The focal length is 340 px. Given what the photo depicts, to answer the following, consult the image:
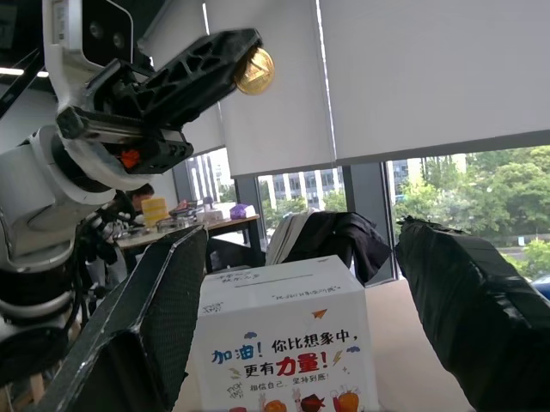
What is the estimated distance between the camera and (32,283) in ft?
0.908

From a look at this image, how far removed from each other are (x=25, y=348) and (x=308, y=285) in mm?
263

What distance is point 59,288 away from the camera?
0.986ft

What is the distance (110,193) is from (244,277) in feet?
0.707

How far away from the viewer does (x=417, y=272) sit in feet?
0.296

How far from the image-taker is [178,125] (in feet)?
0.619

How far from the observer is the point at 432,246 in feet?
0.272

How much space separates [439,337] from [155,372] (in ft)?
0.205

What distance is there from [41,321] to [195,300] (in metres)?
0.289

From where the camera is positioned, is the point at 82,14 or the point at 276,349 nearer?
the point at 82,14

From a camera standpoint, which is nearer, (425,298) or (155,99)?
(425,298)

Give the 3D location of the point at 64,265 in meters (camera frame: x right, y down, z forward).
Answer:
(-0.177, 0.052, 0.294)

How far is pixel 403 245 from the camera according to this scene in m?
0.099

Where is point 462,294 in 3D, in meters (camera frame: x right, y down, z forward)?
(0.040, 0.018, 0.070)

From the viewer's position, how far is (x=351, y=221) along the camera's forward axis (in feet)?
2.977

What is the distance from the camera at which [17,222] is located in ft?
0.734

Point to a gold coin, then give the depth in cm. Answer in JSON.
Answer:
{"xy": [255, 70], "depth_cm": 15.6}

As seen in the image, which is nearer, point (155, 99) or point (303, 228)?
point (155, 99)
